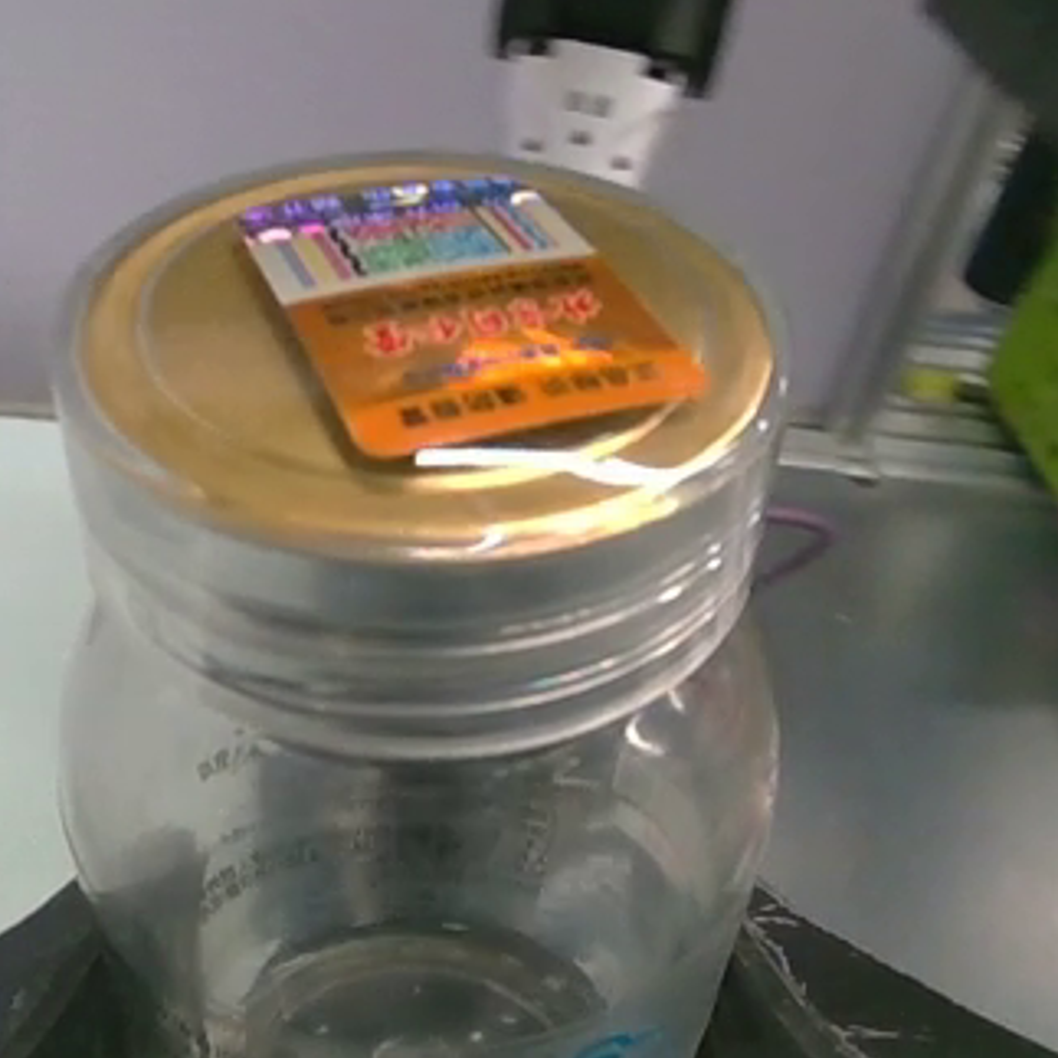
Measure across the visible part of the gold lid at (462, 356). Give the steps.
True span: about 4.0 cm
Edges: (68, 343), (775, 368)
Span in the image = sqrt((775 - 68)^2 + (368 - 343)^2) = 707 px
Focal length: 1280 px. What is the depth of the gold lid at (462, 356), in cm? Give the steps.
Depth = focal length * true span / span in the image = 1280 * 4.0 / 707 = 7.2 cm
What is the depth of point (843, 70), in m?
0.66
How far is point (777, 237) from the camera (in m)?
0.74
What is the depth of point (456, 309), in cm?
7.2
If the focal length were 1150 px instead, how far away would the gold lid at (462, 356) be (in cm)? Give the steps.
Depth = focal length * true span / span in the image = 1150 * 4.0 / 707 = 6.5 cm
